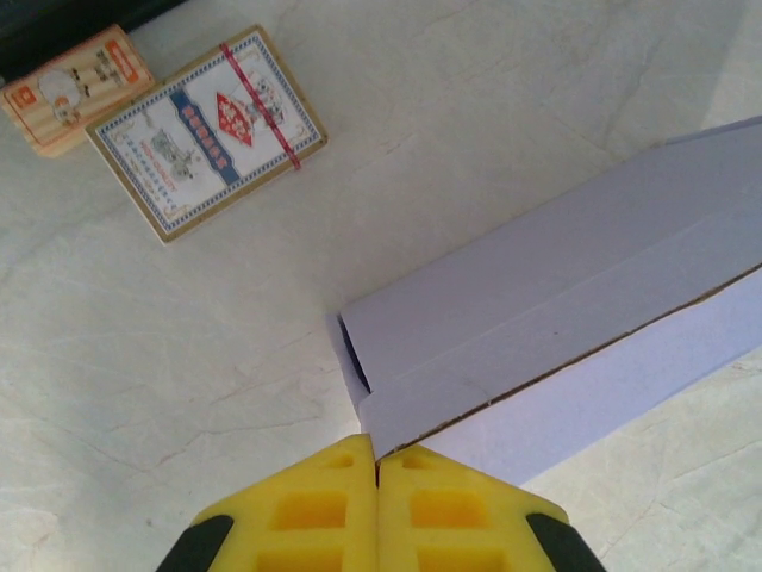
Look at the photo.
Q1. What's the approach-axis offset to the box located at (51, 104) from the fingertips? Roughly is fine. Tell me briefly.
A1. About 14cm.

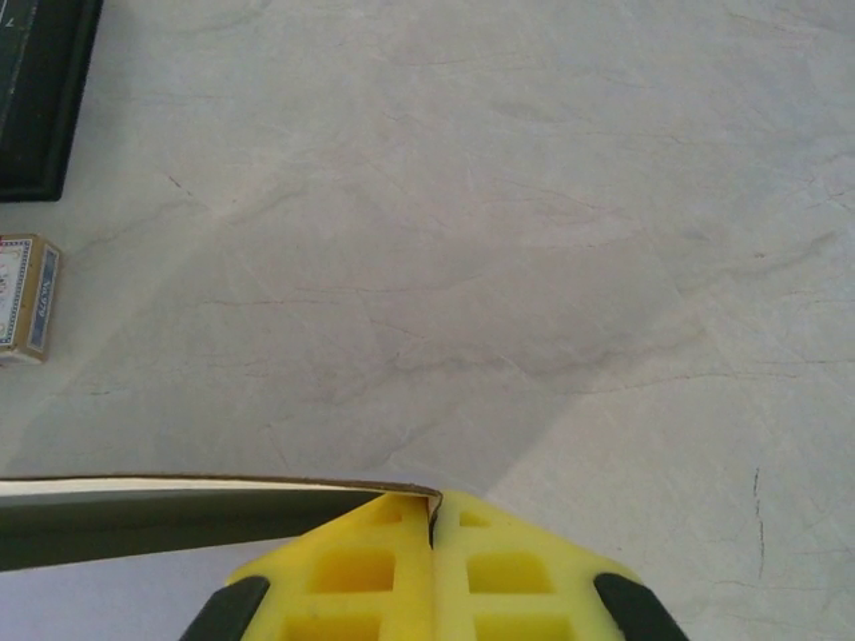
Q2. What's the approach-axis offset to the box located at (28, 257) from the fingertips? Roughly is fine. Tell me briefly.
A2. About 16cm.

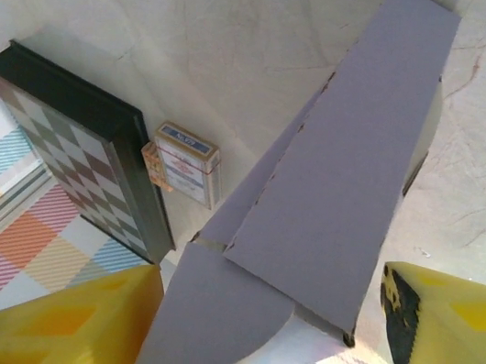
Q3. What's the approach-axis offset to the checkerboard located at (74, 153) from the fingertips? Roughly is fine. Tell me briefly.
A3. About 28cm.

